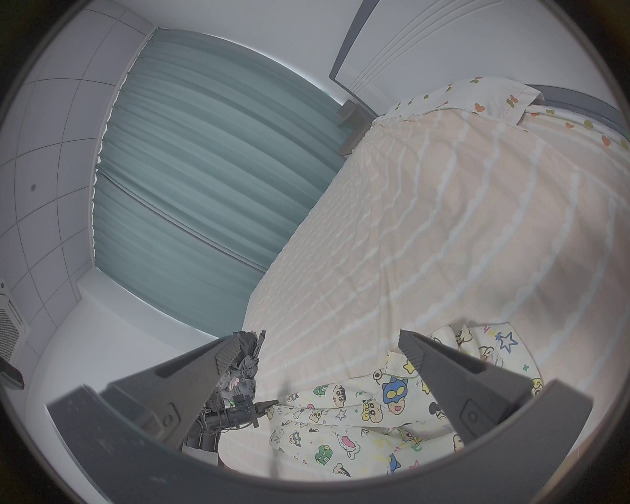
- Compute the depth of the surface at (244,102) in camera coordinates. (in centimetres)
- 106.3 centimetres.
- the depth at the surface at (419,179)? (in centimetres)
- 33.1 centimetres.
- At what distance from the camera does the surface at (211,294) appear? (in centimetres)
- 190.0 centimetres.
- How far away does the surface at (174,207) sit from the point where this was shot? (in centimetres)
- 137.4 centimetres.
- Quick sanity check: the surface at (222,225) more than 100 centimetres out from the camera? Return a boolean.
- True
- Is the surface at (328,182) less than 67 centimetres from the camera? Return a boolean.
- False
